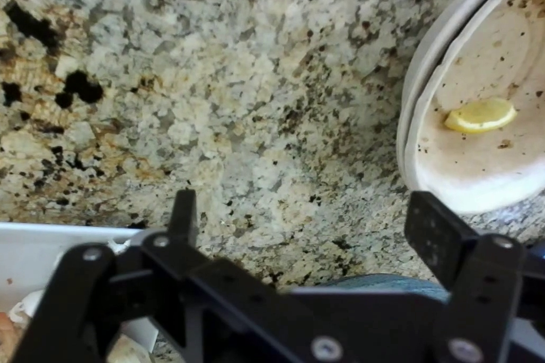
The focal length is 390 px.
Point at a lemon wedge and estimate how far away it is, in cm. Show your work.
Position in the image: (484, 115)
Opposite edges: (444, 123), (515, 110)
Size in the image = √((515 - 444)² + (123 - 110)²) = 72 px
Real size ≈ 5.8 cm
Distance from the camera = focal length × real size / size in the image = 390 × 5.8 / 72 = 31.4 cm
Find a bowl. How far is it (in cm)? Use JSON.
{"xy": [484, 170], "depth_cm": 32.9}
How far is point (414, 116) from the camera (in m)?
0.237
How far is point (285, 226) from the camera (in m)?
0.358
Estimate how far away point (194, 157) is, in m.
0.290
